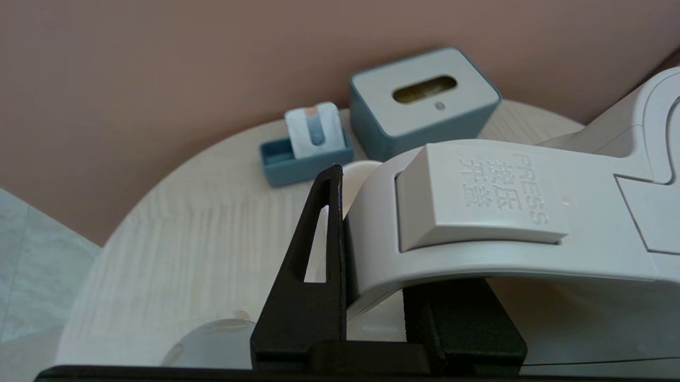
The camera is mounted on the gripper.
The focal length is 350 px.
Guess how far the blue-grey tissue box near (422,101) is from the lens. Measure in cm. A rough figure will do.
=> ~46 cm.
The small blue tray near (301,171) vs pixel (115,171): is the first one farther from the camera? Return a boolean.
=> False
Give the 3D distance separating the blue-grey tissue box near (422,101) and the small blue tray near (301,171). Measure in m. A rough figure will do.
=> ~0.18 m.
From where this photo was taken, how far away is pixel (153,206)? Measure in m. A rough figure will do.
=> ~0.46 m.
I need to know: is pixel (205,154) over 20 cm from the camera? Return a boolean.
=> True
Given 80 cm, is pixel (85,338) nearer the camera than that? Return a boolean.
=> True
